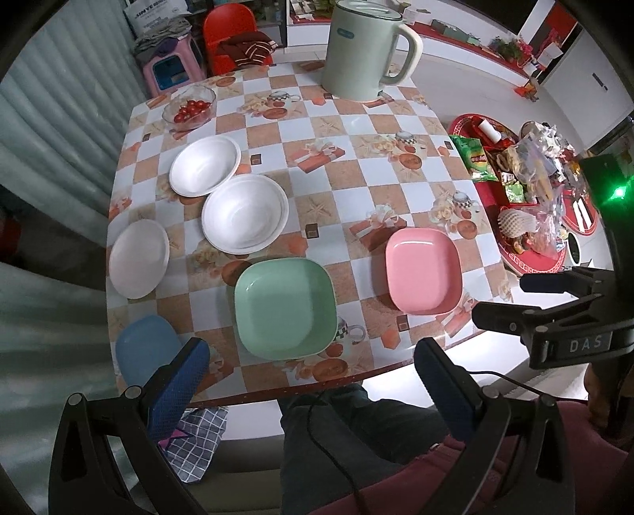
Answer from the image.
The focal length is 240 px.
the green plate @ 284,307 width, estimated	15 centimeters.
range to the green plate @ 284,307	36 centimeters.
